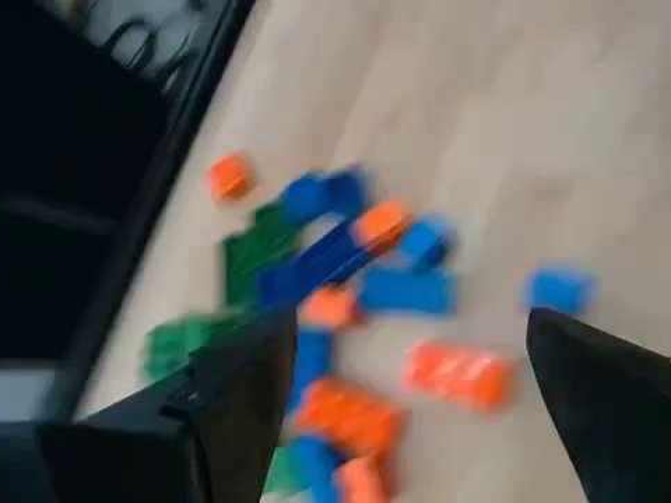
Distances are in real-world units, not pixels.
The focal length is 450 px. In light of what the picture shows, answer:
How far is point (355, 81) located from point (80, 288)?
1477 millimetres

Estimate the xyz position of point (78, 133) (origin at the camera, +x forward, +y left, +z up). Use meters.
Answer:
(1.392, 0.753, 0.348)

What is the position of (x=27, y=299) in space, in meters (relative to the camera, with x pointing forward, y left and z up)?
(1.439, 0.932, -0.147)

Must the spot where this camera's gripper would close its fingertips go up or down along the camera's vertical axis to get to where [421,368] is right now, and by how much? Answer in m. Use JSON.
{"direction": "down", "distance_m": 0.059}

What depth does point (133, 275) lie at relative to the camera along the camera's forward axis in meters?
0.457

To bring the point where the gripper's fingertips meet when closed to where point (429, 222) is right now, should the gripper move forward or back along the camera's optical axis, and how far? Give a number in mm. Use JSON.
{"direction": "forward", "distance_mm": 196}

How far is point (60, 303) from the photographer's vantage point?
1.531 m

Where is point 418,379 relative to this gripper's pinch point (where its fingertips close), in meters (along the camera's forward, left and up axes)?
(0.197, -0.038, -0.067)

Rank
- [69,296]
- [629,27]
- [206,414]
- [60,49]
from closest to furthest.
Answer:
[206,414], [629,27], [60,49], [69,296]

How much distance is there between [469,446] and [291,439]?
0.123m

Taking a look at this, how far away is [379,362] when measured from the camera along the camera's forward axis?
33.0 centimetres

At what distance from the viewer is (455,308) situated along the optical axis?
0.313 meters

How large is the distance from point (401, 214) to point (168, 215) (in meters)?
0.253

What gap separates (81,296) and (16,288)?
0.210 meters

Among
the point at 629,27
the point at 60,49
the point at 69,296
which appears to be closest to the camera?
the point at 629,27

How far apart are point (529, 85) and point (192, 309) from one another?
0.336 meters

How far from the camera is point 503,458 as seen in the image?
0.919 ft

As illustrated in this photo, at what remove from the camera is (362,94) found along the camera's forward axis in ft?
1.266

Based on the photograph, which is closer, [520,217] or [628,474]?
[628,474]

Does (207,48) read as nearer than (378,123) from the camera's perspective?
No

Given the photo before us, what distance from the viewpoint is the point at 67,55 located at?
4.392 feet

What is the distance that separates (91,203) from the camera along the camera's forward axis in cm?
146.4

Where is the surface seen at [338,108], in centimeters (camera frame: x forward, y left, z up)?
(39.4, -0.4, 12.4)

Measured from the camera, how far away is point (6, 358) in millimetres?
1481

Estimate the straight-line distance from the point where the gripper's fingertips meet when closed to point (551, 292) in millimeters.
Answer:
186

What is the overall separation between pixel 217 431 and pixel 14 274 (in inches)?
62.59
